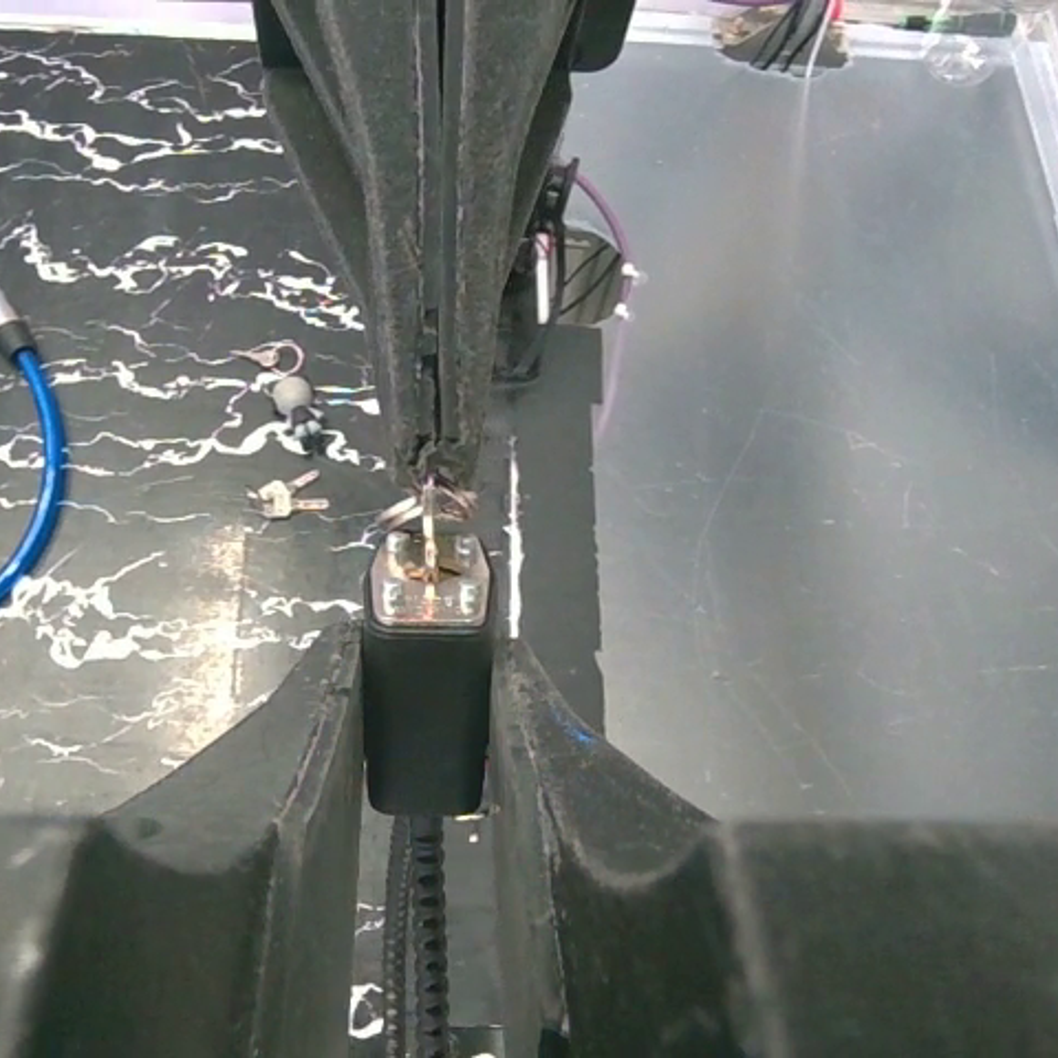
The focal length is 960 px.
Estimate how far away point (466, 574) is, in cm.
13.1
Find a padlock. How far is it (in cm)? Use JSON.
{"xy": [426, 662], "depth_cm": 12.6}
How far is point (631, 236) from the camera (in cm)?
73.3
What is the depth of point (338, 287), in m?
0.697
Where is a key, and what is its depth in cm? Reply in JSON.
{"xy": [433, 541], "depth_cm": 13.2}
